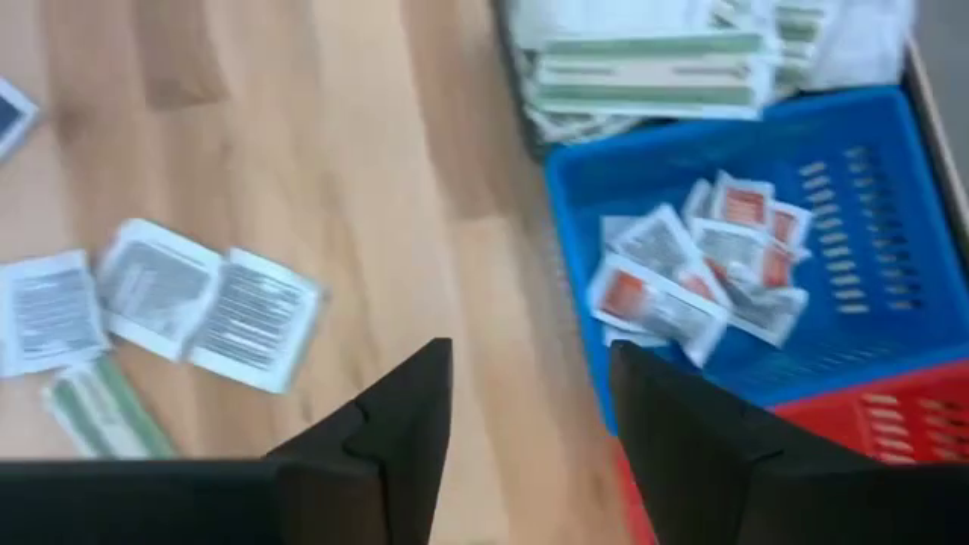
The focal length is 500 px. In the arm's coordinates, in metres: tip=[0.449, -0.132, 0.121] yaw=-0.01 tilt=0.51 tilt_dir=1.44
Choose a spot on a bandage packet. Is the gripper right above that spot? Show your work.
Bandage packet: pixel (638, 300)
Going straight down, the gripper lands at: (489, 352)
Error right in the picture ≈ 0.069 m
Error up in the picture ≈ 0.025 m
Picture right, in the arm's axes = (cos(yaw), sin(yaw)) = (cos(-0.01), sin(-0.01)) = (1.000, -0.010)
Picture up, in the arm's axes = (-sin(yaw), cos(yaw)) = (0.010, 1.000)
Move = error right × picture right + error up × picture up = 0.069 × (1.000, -0.010) + 0.025 × (0.010, 1.000) = (0.069, 0.024) m
New position = tip + move = (0.449, -0.132) + (0.069, 0.024) = (0.518, -0.108) m
Distance to move = √(0.069² + 0.024²) = 0.073 m
Lined up (within 0.02 m)? 0.073 ≥ 0.02, so no
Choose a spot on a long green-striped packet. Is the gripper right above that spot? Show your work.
Long green-striped packet: pixel (106, 421)
Going straight down, the gripper lands at: (489, 352)
Error right in the picture ≈ -0.175 m
Error up in the picture ≈ -0.031 m
Picture right, in the arm's axes = (cos(yaw), sin(yaw)) = (cos(-0.01), sin(-0.01)) = (1.000, -0.010)
Picture up, in the arm's axes = (-sin(yaw), cos(yaw)) = (0.010, 1.000)
Move = error right × picture right + error up × picture up = -0.175 × (1.000, -0.010) + (-0.031) × (0.010, 1.000) = (-0.175, -0.029) m
New position = tip + move = (0.449, -0.132) + (-0.175, -0.029) = (0.274, -0.161) m
Distance to move = √((-0.175)² + (-0.029)²) = 0.177 m
Lined up (within 0.02 m)? 0.177 ≥ 0.02, so no
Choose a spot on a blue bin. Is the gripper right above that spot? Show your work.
Blue bin: pixel (833, 146)
Going straight down, the gripper lands at: (489, 352)
Error right in the picture ≈ 0.156 m
Error up in the picture ≈ 0.094 m
Picture right, in the arm's axes = (cos(yaw), sin(yaw)) = (cos(-0.01), sin(-0.01)) = (1.000, -0.010)
Picture up, in the arm's axes = (-sin(yaw), cos(yaw)) = (0.010, 1.000)
Move = error right × picture right + error up × picture up = 0.156 × (1.000, -0.010) + 0.094 × (0.010, 1.000) = (0.157, 0.092) m
New position = tip + move = (0.449, -0.132) + (0.157, 0.092) = (0.606, -0.040) m
Distance to move = √(0.157² + 0.092²) = 0.182 m
Lined up (within 0.02 m)? 0.182 ≥ 0.02, so no
